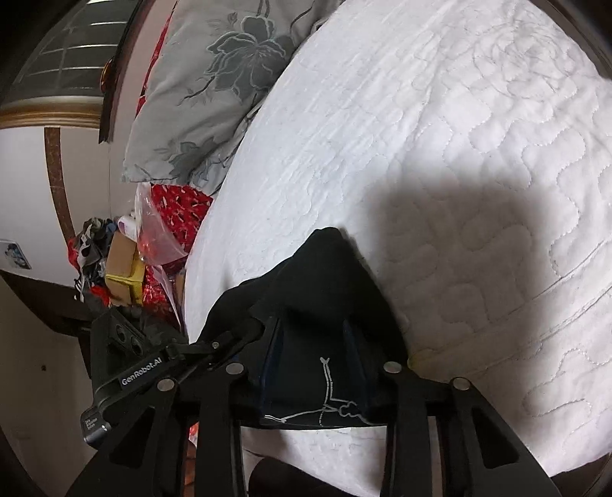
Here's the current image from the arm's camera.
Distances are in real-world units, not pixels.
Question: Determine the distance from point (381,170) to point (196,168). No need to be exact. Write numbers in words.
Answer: forty-seven centimetres

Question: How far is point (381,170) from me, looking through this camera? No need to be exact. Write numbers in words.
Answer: twelve centimetres

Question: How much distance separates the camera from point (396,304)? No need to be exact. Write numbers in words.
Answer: eleven centimetres

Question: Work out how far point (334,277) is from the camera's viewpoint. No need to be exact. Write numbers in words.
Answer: thirteen centimetres

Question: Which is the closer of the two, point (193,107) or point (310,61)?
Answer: point (310,61)

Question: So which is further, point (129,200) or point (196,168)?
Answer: point (129,200)

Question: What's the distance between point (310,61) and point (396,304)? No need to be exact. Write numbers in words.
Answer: twenty-nine centimetres

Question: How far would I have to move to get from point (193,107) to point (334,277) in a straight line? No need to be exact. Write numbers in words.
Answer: forty centimetres

